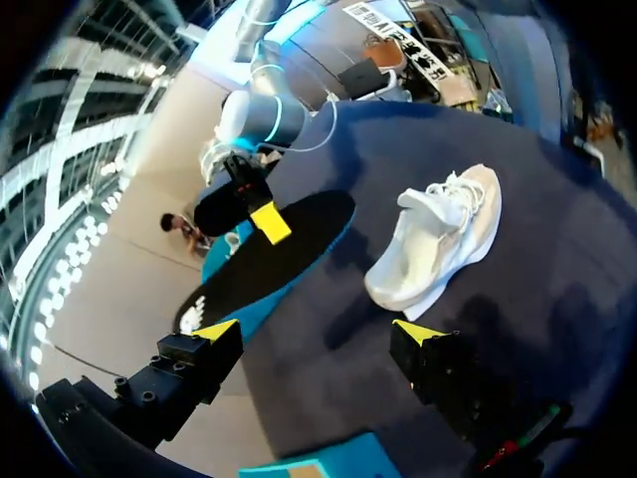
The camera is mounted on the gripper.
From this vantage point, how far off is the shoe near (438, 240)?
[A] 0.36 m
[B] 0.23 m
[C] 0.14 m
[B]
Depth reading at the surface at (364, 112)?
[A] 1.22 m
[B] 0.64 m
[B]
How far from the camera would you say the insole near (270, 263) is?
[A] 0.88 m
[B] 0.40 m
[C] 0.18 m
[C]
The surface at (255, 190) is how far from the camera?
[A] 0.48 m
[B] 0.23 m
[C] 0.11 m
[B]
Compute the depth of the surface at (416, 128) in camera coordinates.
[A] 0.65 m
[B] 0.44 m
[B]
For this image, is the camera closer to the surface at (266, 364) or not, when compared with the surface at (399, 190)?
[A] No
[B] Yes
[A]
